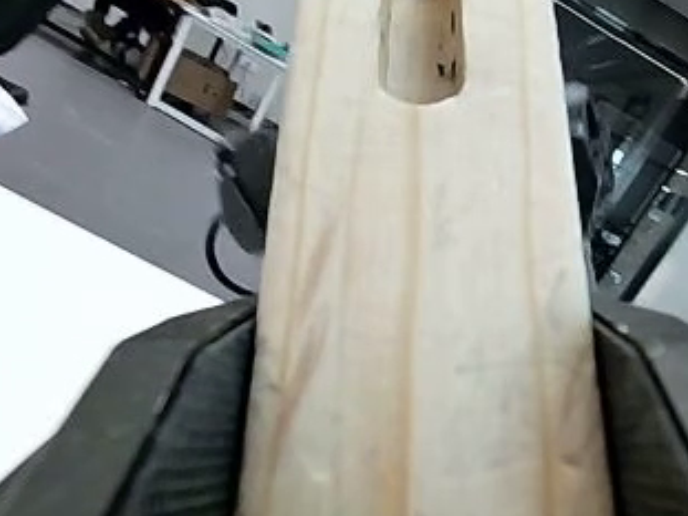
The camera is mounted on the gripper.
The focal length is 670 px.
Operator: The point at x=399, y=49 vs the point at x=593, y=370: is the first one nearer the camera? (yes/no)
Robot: No
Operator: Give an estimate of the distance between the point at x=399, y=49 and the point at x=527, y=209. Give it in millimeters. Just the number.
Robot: 34
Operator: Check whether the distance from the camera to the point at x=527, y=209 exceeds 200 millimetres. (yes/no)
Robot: No
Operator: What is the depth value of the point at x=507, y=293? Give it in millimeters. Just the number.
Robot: 80
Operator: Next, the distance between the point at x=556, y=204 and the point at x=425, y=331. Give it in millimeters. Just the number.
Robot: 24
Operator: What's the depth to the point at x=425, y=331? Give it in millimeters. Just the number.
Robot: 78
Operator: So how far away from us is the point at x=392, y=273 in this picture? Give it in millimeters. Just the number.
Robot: 82
